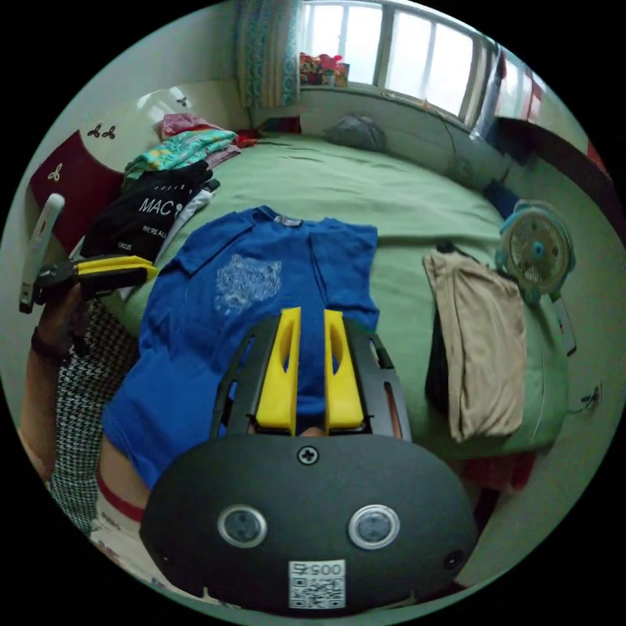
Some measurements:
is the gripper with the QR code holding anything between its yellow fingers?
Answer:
No, nothing visibly gripped
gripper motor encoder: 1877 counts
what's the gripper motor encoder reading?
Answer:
The gripper motor encoder reads 1877 counts.
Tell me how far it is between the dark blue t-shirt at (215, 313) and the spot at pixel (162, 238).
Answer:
0.292 meters
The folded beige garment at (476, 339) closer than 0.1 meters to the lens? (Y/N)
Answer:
N
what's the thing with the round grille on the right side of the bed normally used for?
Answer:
It's used to blow air and keep people cool.
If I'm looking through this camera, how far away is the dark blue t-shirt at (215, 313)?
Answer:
0.301 meters
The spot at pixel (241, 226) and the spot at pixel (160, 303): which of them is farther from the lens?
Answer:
The spot at pixel (241, 226)
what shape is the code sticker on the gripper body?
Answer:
Roughly square
